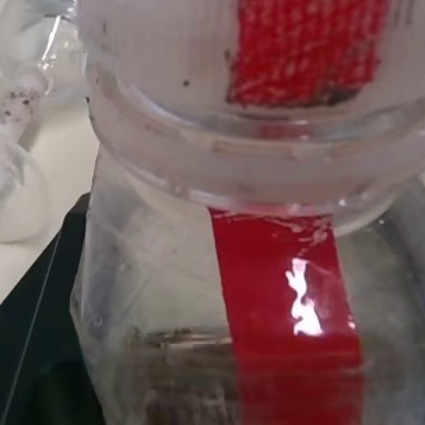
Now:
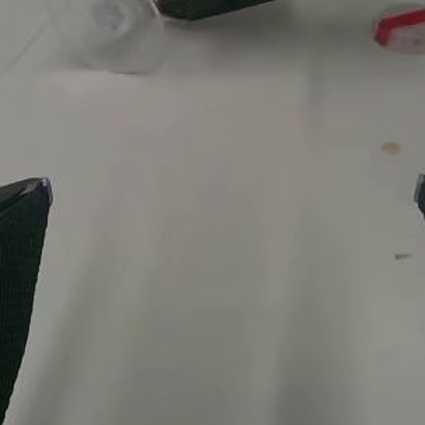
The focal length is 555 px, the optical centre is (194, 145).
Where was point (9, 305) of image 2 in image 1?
on the gripper
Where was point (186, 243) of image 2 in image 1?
out of view
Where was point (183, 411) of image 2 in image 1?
out of view
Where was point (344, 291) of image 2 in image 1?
out of view
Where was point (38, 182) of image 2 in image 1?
on the gripper
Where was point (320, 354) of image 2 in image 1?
out of view
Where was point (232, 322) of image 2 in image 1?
out of view
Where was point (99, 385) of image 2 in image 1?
out of view
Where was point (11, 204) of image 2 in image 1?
on the gripper
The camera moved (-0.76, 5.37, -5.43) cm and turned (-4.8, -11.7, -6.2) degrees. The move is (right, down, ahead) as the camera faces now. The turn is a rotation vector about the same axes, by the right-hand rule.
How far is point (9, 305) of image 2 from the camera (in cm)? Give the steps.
Match in image 1: it moves with the camera, so can't triangulate
Depth by eye ≈ 8.1 cm
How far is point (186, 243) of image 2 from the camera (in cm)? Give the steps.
Match in image 1: out of view, so can't triangulate
Depth by eye ≈ 23.3 cm
